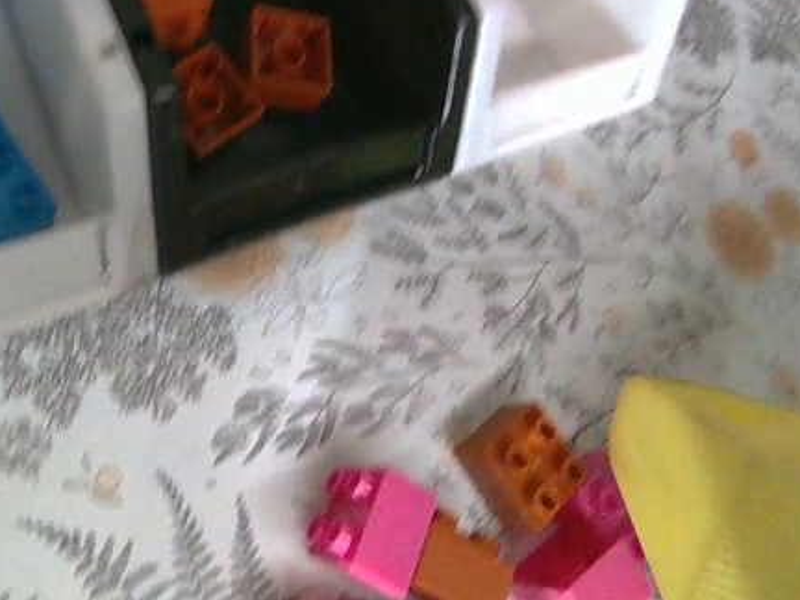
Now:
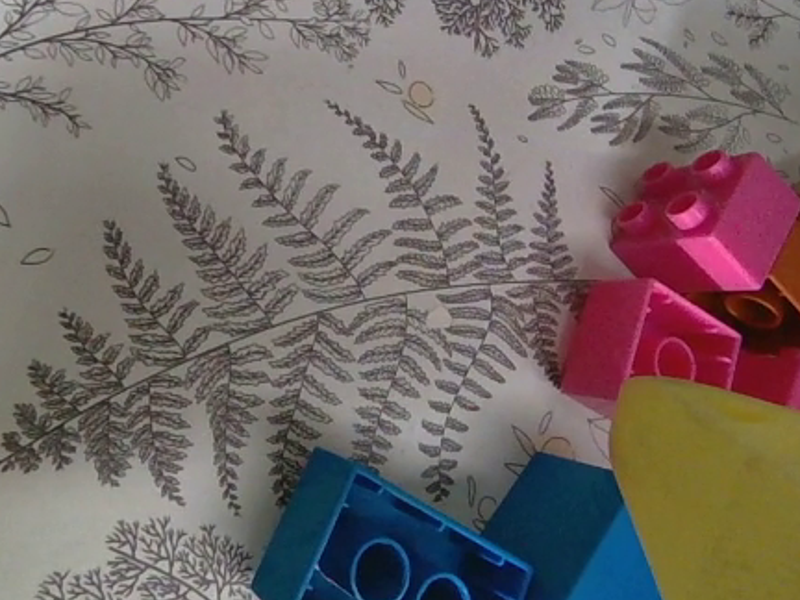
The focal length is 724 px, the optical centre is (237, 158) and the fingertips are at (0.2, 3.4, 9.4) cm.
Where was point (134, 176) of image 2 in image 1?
out of view
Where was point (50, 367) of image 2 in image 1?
out of view
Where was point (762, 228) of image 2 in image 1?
[401, 539]
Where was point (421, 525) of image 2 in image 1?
out of view
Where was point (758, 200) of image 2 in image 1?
[394, 514]
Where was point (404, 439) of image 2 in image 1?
out of view
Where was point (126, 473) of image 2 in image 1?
out of view
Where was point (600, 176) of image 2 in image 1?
[292, 490]
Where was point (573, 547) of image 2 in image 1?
out of view
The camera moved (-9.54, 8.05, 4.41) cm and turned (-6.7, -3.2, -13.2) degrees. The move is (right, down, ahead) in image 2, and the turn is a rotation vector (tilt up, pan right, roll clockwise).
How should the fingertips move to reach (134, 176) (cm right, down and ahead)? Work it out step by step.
Same point in image 1: out of view, so can't triangulate
Depth by eye ≈ 16.3 cm
Right of the camera = (x - centre x) × depth / focal length = (134 - 237) × 16.3 / 724 = -2.3 cm
Down from the camera = (y - centre y) × depth / focal length = (176 - 158) × 16.3 / 724 = 0.4 cm
From the fingertips = (right, down, depth) - fingertips = (-2.3, 0.4, 16.3) - (0.2, 3.4, 9.4) = (-2.5, -3.0, 6.9) cm
Between the fingers? no
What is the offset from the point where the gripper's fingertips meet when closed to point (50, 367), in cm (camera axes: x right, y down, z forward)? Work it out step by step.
Same point in image 1: out of view, so can't triangulate
Depth by eye ≈ 14.9 cm
Right of the camera = (x - centre x) × depth / focal length = (50 - 237) × 14.9 / 724 = -3.8 cm
Down from the camera = (y - centre y) × depth / focal length = (367 - 158) × 14.9 / 724 = 4.3 cm
From the fingertips = (right, down, depth) - fingertips = (-3.8, 4.3, 14.9) - (0.2, 3.4, 9.4) = (-4.0, 0.9, 5.5) cm
Between the fingers? no
